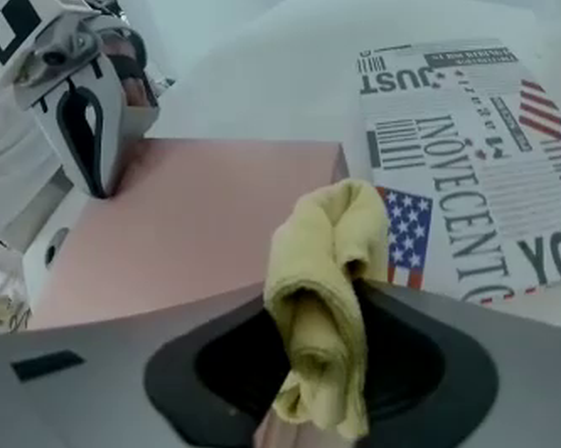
In three-dimensional space, how far apart are the spot at pixel x=511, y=21 and the spot at pixel x=209, y=80?
(A) 50.6 cm (B) 110.8 cm
Answer: A
Along the viewing direction, how far away is the spot at pixel x=138, y=251?
(A) 8.9 cm (B) 18.9 cm
Answer: B
quick q: the spot at pixel x=300, y=357 under 6 cm from the cam?
(A) No (B) Yes
Answer: A
depth of the spot at pixel x=128, y=142
(A) 19.9 cm (B) 6.7 cm (C) 11.6 cm (D) 3.9 cm
Answer: A
